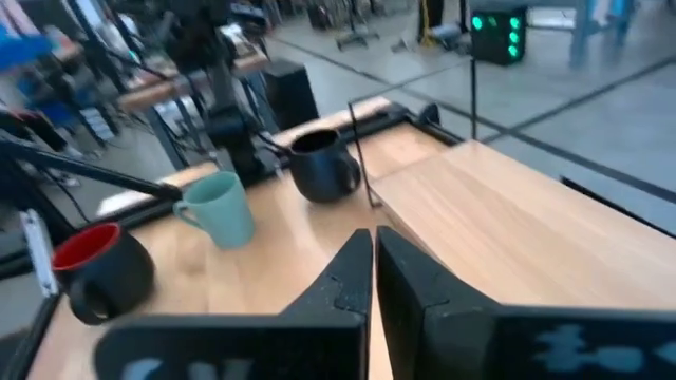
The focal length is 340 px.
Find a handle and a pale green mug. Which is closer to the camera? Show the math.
Handle: pixel (80, 295), depth: about 40.7 cm
Pale green mug: pixel (233, 221), depth: about 53.0 cm
Comparison: 40.7 < 53.0
Closer to the camera: handle
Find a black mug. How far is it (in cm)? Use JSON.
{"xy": [101, 262], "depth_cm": 42.9}
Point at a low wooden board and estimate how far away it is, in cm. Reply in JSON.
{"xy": [536, 244], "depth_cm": 37.3}
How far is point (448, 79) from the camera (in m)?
3.271
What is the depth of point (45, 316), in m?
0.518
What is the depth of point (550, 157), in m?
2.025
